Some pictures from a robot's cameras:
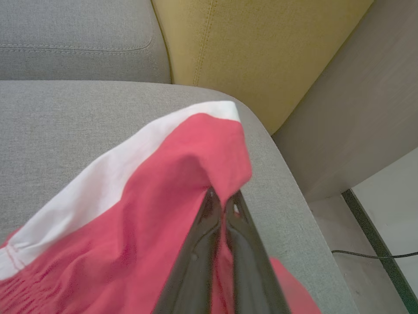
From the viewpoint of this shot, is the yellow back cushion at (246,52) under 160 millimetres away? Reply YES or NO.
NO
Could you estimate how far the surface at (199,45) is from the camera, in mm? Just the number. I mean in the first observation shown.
380
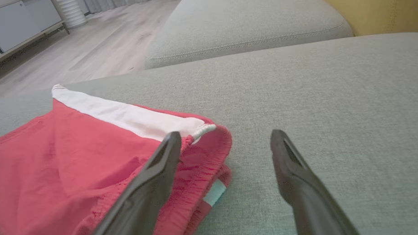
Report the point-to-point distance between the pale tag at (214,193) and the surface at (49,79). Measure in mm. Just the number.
1910
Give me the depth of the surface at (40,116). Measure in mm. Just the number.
344
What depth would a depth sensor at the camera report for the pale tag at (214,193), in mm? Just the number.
172
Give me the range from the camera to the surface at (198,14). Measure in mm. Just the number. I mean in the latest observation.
698
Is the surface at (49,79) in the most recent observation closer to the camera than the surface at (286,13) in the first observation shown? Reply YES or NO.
NO
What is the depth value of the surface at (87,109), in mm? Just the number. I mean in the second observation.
280
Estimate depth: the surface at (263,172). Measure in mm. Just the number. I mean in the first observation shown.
257
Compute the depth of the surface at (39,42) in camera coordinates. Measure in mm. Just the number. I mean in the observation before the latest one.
337
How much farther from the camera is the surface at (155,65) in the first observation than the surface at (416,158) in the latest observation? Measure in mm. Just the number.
256
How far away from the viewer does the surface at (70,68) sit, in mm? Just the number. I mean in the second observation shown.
1753
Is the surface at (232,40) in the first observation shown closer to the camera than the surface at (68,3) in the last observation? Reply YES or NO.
YES
